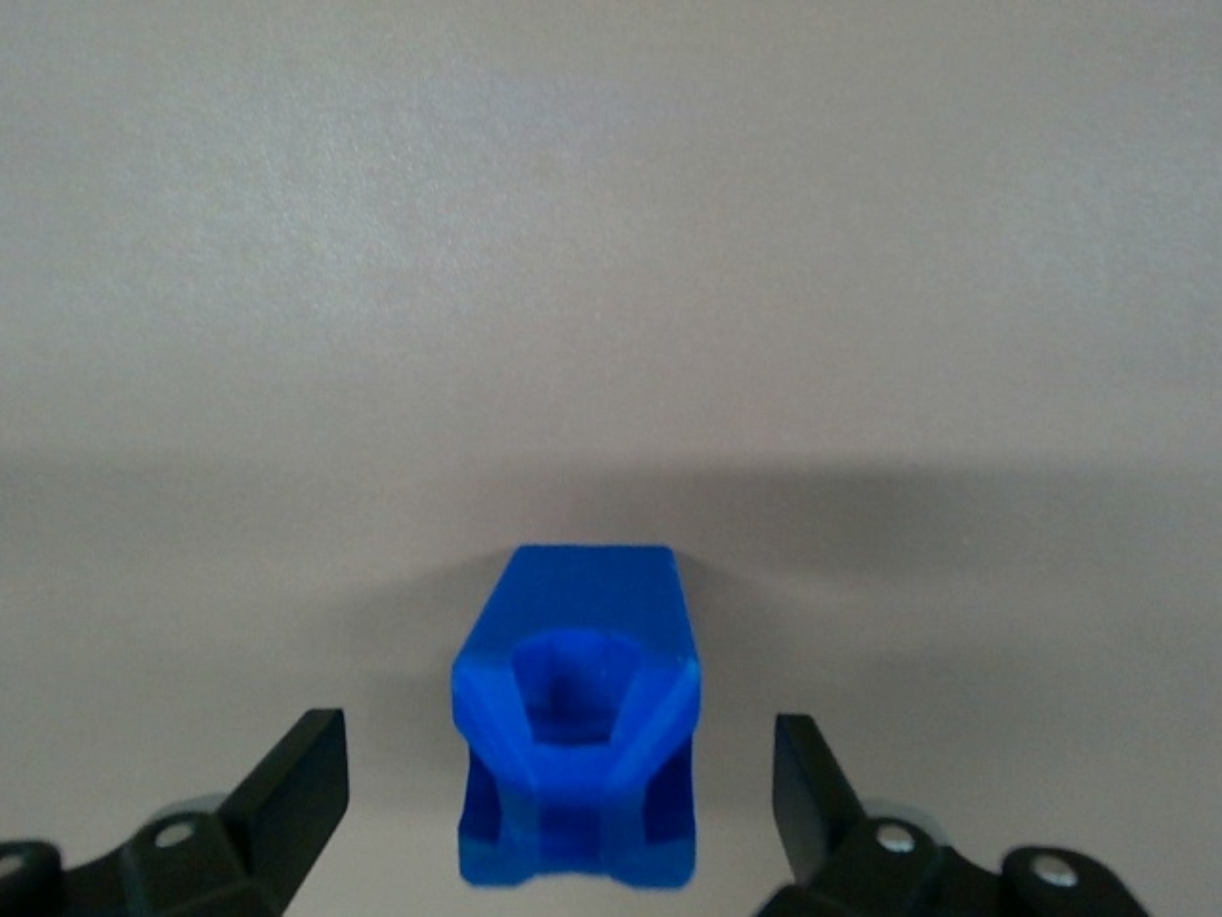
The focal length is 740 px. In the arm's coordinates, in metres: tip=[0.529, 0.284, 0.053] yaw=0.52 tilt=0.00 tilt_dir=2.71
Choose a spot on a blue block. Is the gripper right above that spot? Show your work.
Blue block: pixel (575, 686)
Going straight down, the gripper lands at: (573, 712)
Offset right in the image ≈ 0.001 m
Offset up in the image ≈ 0.011 m
Image right, in the arm's axes = (cos(yaw), sin(yaw)) = (cos(0.52), sin(0.52)) = (0.868, 0.497)
Image up, in the arm's axes = (-sin(yaw), cos(yaw)) = (-0.497, 0.868)
Move = offset right × image right + offset up × image up = 0.001 × (0.868, 0.497) + 0.011 × (-0.497, 0.868) = (-0.005, 0.010) m
New position = tip + move = (0.529, 0.284) + (-0.005, 0.010) = (0.524, 0.294) m
Distance to move = √((-0.005)² + 0.010²) = 0.011 m
Lined up (within 0.02 m)? 0.011 < 0.02, so yes
